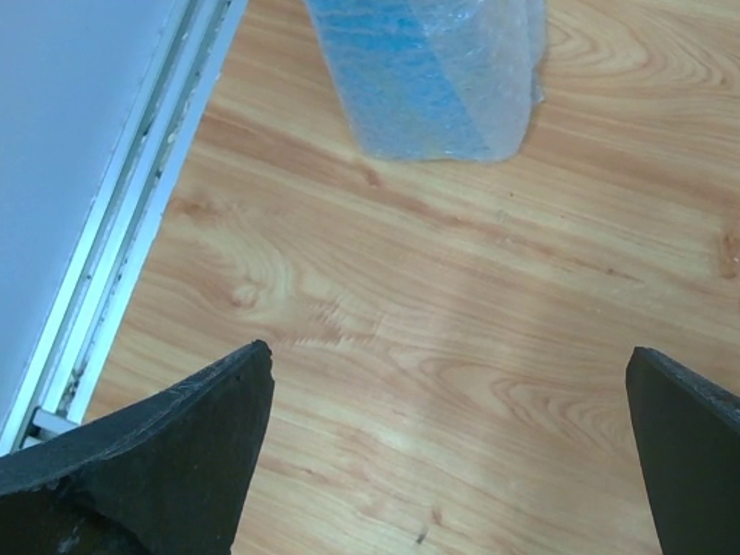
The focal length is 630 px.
1. I'm trying to tell which is farther from the camera, the surface at (688,220) or the surface at (184,205).
surface at (184,205)
2. I'm trying to tell which is farther from the camera, the surface at (74,119) or the surface at (571,2).
surface at (74,119)
3. I'm trying to tell which is farther from the camera, the surface at (85,460) or the surface at (197,203).
surface at (197,203)
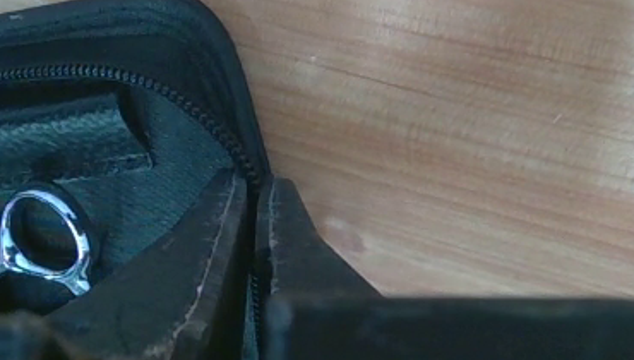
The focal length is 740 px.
4. I'm trying to tell which is farther from the camera, the surface at (55,199) or the surface at (538,156).
surface at (55,199)
5. I'm trying to tell which is farther from the camera, the surface at (352,191) or the surface at (252,220).
surface at (352,191)
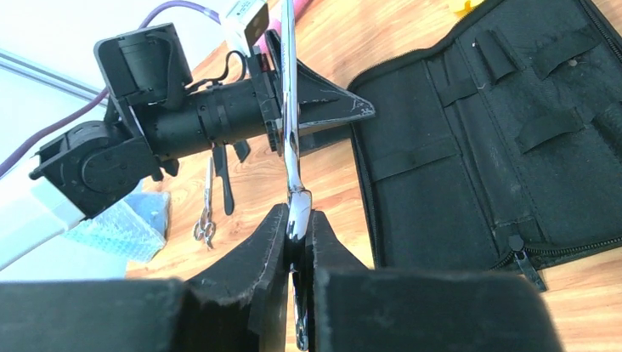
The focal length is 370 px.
6. I'm trying to tell which is farther from the camera, the surface at (532,270) or the surface at (85,169).
surface at (85,169)
7. I'm trying to tell which is farther from the camera, the surface at (486,260) or the surface at (244,221).
surface at (244,221)
